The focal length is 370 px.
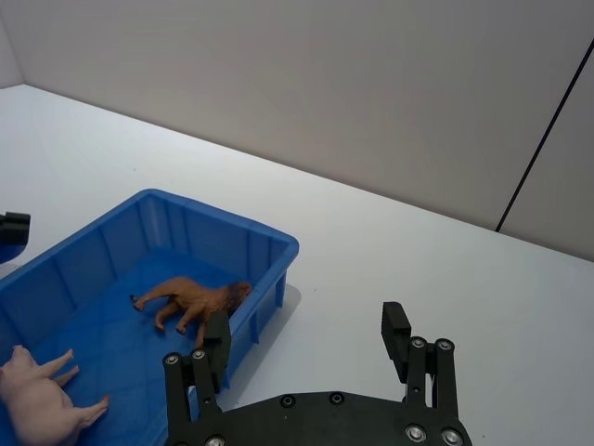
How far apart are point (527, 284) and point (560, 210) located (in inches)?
4.37

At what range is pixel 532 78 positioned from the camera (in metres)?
0.390

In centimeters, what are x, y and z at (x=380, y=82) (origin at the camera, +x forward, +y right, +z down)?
(46.5, 10.8, -18.0)

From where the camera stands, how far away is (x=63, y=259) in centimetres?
30.1

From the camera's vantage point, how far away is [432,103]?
44.9cm

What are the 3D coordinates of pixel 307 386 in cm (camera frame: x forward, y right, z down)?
(29.4, 1.0, 13.2)

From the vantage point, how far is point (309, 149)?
1.850 ft

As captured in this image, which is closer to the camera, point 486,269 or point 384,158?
point 486,269

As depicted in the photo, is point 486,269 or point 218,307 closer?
point 218,307

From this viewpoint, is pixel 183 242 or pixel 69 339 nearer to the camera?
pixel 69 339

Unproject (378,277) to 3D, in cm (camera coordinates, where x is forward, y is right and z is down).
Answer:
(40.1, 9.1, 5.9)

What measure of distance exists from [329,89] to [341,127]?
0.179 ft

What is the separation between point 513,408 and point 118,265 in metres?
0.374

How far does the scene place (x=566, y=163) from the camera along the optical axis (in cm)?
41.6

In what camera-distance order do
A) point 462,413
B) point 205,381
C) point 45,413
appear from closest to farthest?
point 205,381 → point 45,413 → point 462,413

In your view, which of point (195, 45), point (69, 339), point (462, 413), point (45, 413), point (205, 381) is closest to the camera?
point (205, 381)

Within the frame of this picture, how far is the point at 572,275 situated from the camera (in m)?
0.427

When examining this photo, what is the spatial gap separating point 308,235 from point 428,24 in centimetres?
27.7

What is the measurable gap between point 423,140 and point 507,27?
0.148m

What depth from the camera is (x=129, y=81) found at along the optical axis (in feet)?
2.163

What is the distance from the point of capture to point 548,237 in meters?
0.466

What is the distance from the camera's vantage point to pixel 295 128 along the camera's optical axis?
1.825 ft

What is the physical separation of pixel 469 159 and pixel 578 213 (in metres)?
0.141
